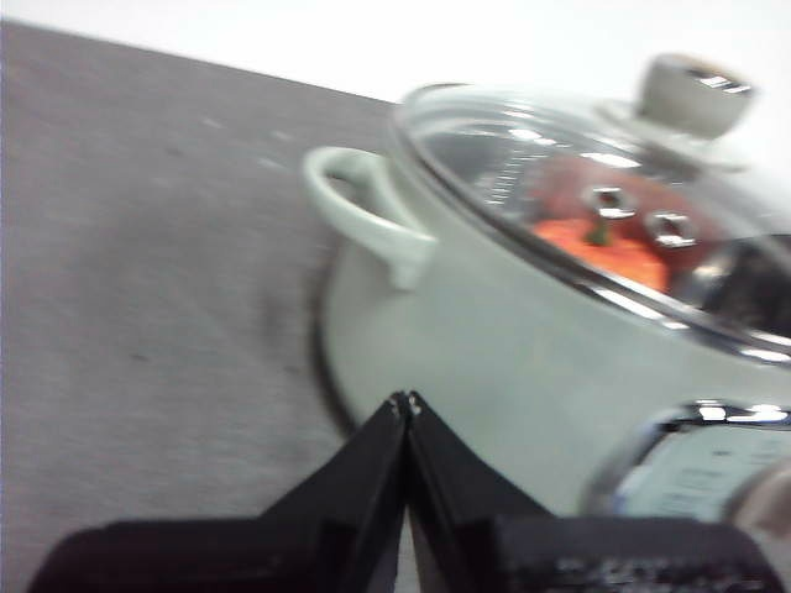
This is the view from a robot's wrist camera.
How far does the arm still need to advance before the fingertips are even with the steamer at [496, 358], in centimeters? 6.3 cm in the pointing direction.
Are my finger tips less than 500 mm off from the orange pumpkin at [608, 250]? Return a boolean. true
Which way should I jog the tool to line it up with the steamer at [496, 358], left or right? right
